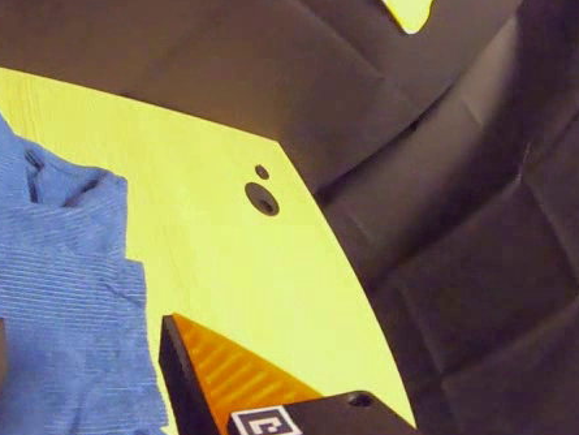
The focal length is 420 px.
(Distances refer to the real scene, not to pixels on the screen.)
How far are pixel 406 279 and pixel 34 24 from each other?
86.4 centimetres

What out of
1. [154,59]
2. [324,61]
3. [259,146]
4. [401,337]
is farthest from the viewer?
[401,337]

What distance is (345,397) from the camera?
3.76 inches

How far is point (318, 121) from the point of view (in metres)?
0.627

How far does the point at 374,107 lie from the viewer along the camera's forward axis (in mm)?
638

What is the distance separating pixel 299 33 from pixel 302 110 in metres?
0.141

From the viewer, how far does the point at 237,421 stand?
0.083m

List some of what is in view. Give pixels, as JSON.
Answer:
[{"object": "yellow wooden table", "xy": [217, 250]}]

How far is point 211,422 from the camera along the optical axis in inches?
3.46

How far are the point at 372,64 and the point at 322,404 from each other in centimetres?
54.9

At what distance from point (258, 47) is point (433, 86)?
0.335 metres

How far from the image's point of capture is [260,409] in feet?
0.294

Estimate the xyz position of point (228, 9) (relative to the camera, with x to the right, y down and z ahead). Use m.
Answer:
(-0.046, -0.252, 0.403)

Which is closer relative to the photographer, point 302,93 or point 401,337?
point 302,93

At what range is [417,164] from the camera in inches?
27.68

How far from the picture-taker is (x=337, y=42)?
0.500 metres

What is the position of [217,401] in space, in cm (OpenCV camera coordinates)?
(-1.3, 5.2, 9.5)

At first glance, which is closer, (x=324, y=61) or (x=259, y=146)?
(x=324, y=61)
